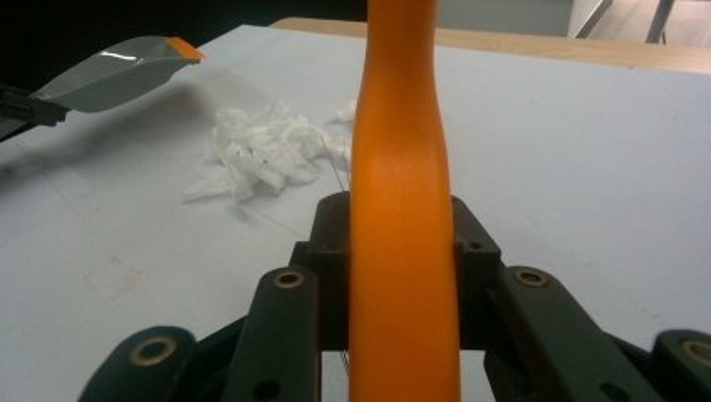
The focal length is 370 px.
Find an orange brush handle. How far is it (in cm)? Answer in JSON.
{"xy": [403, 347], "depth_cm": 6.9}
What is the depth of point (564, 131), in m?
0.28
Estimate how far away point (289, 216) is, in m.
0.27
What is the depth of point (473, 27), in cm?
171.7
